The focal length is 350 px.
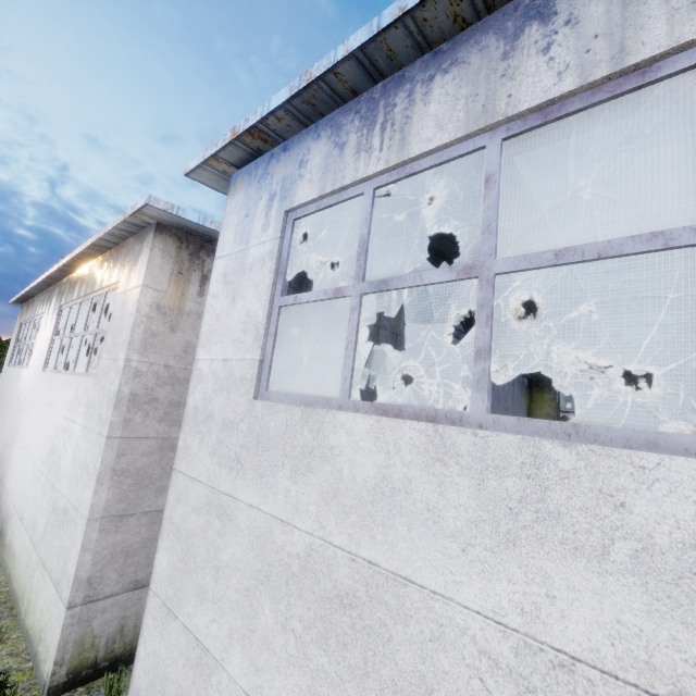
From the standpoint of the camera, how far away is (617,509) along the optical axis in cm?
160

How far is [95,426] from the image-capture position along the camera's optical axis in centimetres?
643

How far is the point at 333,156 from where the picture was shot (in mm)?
3523

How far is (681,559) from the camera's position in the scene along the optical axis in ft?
4.72

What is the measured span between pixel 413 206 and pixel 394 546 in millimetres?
4908

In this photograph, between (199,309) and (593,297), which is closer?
(199,309)

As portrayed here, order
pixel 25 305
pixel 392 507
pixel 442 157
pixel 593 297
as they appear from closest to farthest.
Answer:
pixel 392 507 < pixel 442 157 < pixel 593 297 < pixel 25 305

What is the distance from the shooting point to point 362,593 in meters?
2.32

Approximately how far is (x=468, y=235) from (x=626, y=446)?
5576 mm

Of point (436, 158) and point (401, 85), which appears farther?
point (401, 85)

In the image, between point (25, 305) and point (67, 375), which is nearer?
point (67, 375)

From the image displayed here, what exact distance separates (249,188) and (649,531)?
4895 millimetres

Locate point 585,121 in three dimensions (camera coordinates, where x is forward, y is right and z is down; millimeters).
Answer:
(3627, 2477, -2363)

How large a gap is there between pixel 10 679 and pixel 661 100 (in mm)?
11618

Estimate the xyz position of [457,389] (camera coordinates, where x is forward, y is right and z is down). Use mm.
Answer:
(10336, 3246, 1244)

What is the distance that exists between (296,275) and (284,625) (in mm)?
4421

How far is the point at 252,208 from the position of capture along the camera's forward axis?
436 cm

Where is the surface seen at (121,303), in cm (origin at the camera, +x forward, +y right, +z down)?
(697, -454, -88)

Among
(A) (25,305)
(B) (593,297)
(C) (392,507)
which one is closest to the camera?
(C) (392,507)

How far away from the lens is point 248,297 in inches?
157

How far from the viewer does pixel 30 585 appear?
691 centimetres

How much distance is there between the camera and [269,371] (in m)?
3.58

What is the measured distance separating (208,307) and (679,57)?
15.2 feet
